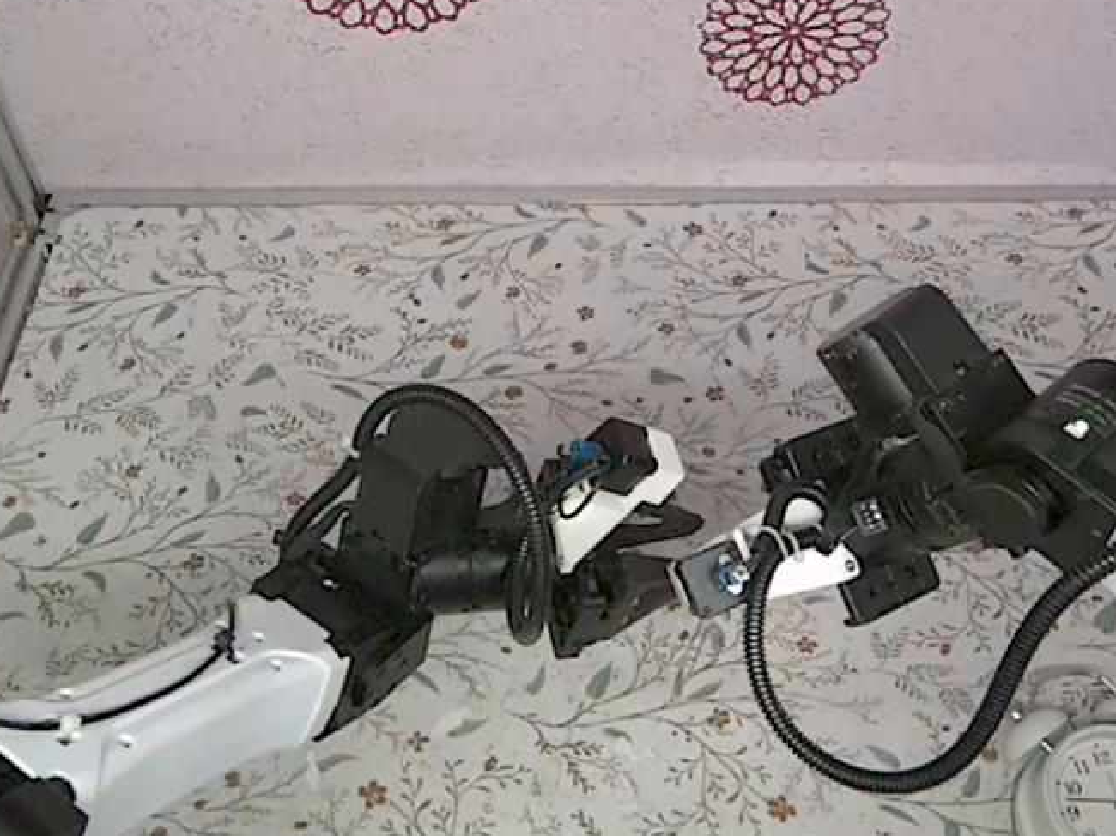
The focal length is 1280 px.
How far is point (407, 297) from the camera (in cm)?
116.3
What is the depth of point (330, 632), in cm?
62.2
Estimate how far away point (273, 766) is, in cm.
88.8
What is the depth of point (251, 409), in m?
1.086
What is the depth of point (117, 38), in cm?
114.4
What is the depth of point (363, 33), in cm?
114.0
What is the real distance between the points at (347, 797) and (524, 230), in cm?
54.3
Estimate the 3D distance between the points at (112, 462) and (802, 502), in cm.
63.4
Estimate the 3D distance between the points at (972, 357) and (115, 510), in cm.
71.8
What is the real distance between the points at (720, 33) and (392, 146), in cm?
33.4
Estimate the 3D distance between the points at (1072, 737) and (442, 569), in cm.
45.4
